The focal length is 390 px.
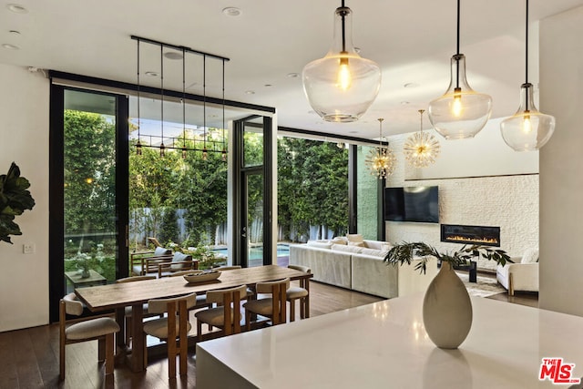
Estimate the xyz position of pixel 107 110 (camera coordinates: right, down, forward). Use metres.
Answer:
(-2.50, -1.14, 5.27)

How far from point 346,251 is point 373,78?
5.42 m

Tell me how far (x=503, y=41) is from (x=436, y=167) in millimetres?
5688

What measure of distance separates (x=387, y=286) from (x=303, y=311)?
5.67ft

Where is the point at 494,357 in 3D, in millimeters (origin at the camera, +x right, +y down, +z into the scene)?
(805, 648, 1541)

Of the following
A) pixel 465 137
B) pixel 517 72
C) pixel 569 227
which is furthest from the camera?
pixel 517 72

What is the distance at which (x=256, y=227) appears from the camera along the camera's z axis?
23.3 feet

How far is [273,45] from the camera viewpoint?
158 inches

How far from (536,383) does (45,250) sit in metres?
5.18

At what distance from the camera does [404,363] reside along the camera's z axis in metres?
1.49

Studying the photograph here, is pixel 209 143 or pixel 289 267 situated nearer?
pixel 289 267

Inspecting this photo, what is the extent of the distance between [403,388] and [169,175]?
32.2ft

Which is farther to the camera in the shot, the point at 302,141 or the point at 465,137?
the point at 302,141

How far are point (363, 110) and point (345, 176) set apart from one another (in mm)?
11353

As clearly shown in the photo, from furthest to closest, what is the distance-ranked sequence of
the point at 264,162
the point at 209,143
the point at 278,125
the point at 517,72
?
the point at 209,143 > the point at 278,125 > the point at 264,162 > the point at 517,72

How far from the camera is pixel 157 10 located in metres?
3.24

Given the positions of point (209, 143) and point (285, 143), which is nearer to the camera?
point (209, 143)

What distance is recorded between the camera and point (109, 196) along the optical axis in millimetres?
5238

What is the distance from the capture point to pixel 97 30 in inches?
142

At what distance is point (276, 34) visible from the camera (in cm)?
373

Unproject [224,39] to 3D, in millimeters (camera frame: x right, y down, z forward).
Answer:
(-667, -1544, 3865)

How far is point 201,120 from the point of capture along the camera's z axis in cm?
737

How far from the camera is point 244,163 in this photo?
739 centimetres
